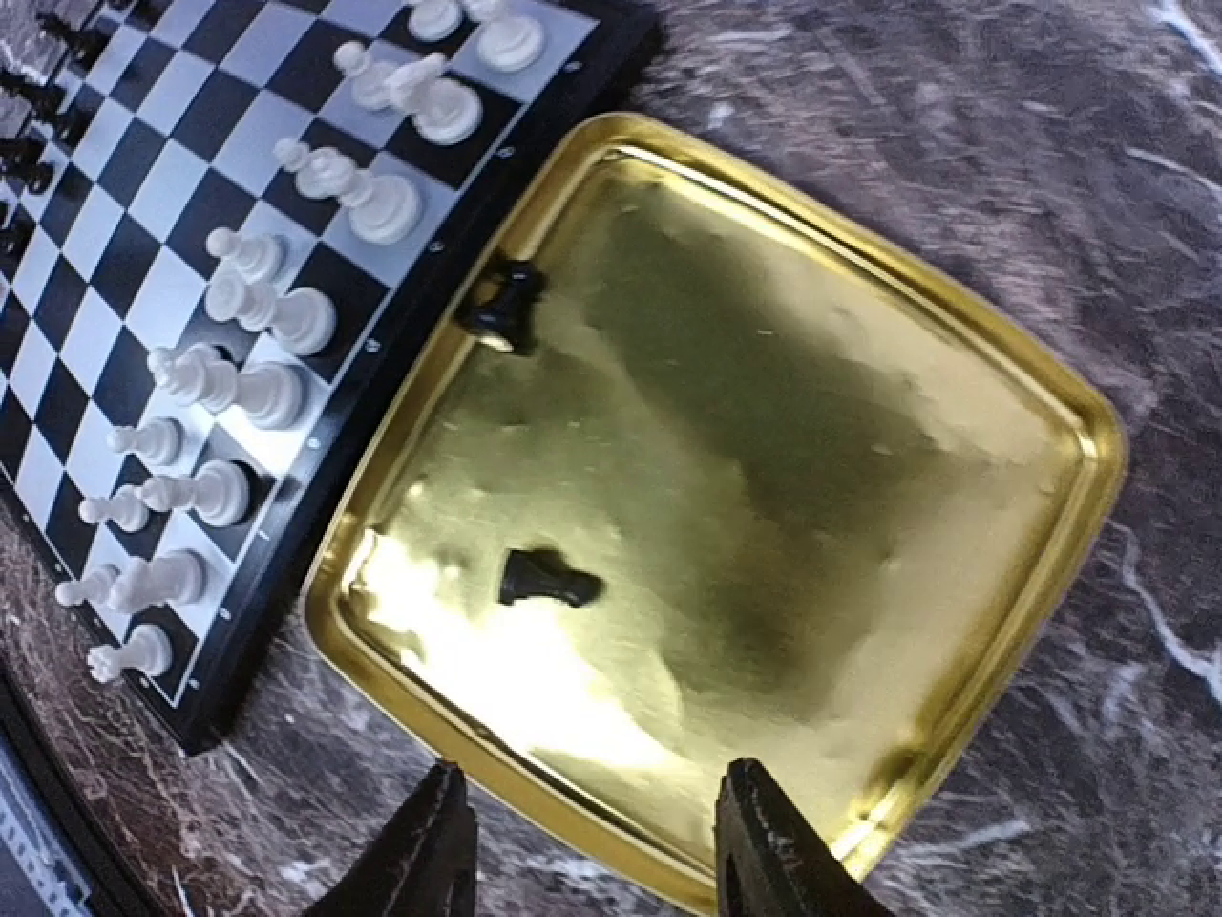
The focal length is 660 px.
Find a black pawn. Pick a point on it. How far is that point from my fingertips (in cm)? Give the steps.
Where the fingertips would meet: at (595, 792), depth: about 9.4 cm
Black pawn: at (531, 574), depth: about 16.7 cm
Ahead = object depth - fingertip depth = 16.7 - 9.4 = 7.3 cm
Right of the fingertips: about -1.6 cm
Down from the fingertips: about -2.3 cm
Total distance = sqrt(ahead^2 + right^2 + down^2) = sqrt(7.3^2 + (-1.6)^2 + (-2.3)^2) = 7.8 cm
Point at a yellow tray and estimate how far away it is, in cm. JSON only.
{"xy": [833, 488], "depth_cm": 15.9}
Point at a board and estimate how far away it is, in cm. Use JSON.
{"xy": [197, 85], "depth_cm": 18.5}
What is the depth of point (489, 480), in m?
0.18
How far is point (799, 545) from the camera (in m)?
0.16
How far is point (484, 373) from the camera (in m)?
0.18
